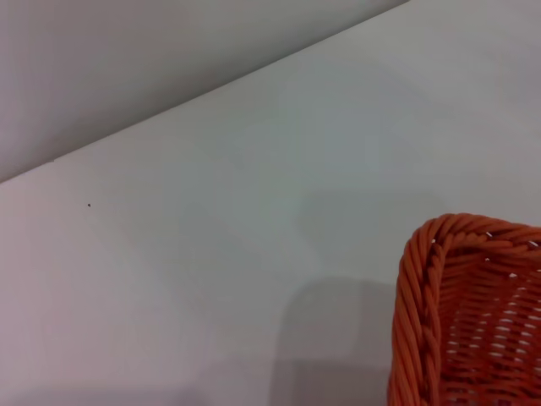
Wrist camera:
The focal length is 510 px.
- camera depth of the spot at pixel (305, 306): 12.5 inches.
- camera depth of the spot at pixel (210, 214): 14.3 inches.
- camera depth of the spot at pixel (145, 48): 15.7 inches.
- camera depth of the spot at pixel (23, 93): 14.2 inches.
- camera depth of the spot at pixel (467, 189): 14.8 inches.
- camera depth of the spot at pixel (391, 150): 15.7 inches.
